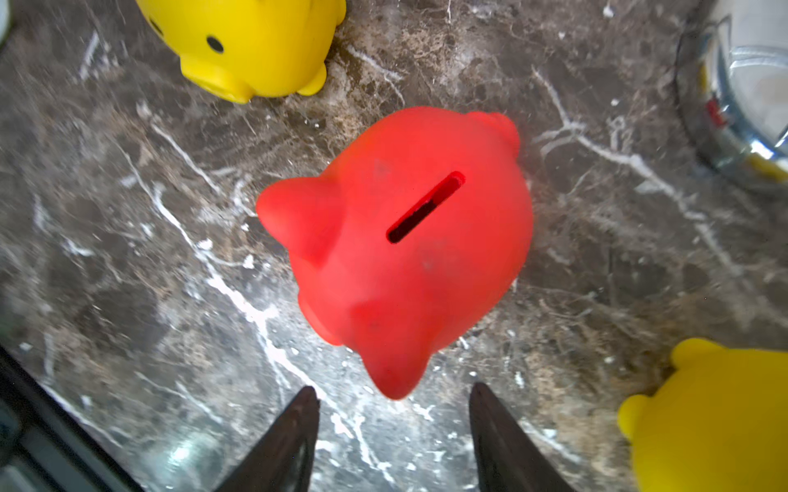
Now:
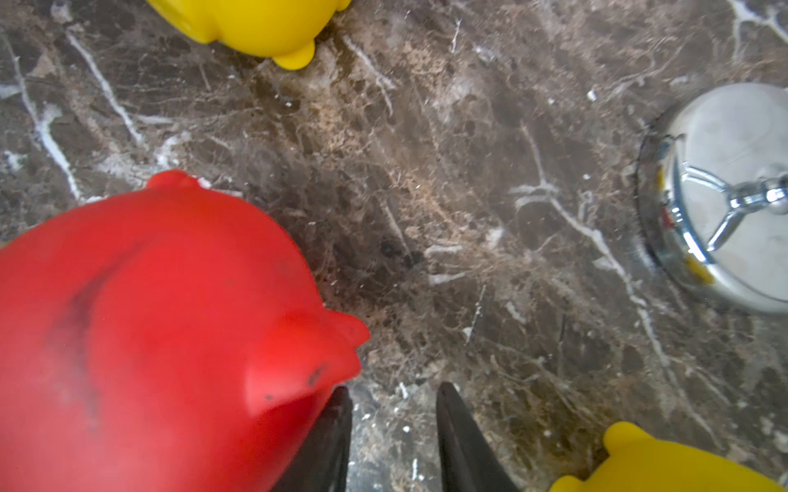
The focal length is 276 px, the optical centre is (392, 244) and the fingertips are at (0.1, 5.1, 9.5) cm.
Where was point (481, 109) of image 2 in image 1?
[488, 70]
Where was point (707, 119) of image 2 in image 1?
out of view
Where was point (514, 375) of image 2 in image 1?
[566, 313]
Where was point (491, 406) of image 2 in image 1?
[547, 344]
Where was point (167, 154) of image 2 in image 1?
[239, 195]
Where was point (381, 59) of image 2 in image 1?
[384, 56]
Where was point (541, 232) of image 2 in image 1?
[572, 173]
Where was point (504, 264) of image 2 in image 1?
[538, 214]
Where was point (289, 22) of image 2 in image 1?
[299, 55]
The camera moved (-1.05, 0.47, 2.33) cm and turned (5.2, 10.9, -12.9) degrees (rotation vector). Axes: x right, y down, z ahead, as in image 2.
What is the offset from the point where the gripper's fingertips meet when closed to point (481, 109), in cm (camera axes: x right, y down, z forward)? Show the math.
Match in image 1: (488, 70)
Lens distortion: small, but non-square pixels can throw off triangulation
Depth by eye ≈ 18.8 cm
Right of the camera ≈ 6.1 cm
Down from the camera ≈ -8.6 cm
Offset = (right, down, depth) - fingertips = (6.1, -8.6, 18.8) - (0.1, 5.1, 9.5) = (6.0, -13.7, 9.3) cm
Would closing now pinch that exact spot? no
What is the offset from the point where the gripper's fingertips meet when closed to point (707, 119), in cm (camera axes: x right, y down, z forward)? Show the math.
Match in image 1: out of view, so can't triangulate
Depth by eye ≈ 17.9 cm
Right of the camera ≈ 20.6 cm
Down from the camera ≈ -7.6 cm
Offset = (right, down, depth) - fingertips = (20.6, -7.6, 17.9) - (0.1, 5.1, 9.5) = (20.5, -12.7, 8.4) cm
Would closing now pinch that exact spot? no
